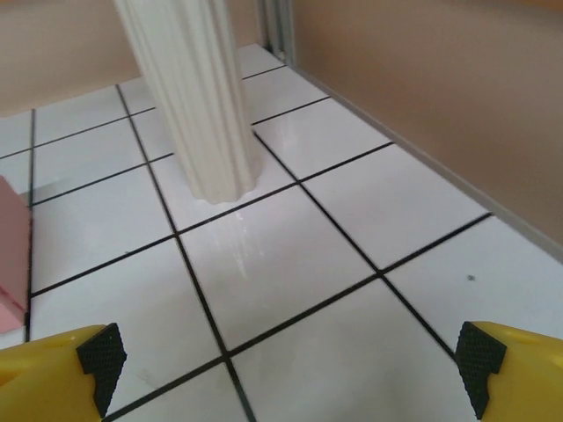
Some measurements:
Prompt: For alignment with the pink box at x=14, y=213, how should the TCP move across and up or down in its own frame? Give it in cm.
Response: Left 19.5 cm, down 3.7 cm

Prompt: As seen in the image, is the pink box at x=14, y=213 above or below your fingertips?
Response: Above

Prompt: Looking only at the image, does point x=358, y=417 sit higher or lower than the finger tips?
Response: Lower

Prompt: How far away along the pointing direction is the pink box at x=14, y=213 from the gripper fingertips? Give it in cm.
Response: Approx. 15.4 cm

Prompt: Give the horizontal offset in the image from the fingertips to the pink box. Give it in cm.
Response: Left 19.5 cm

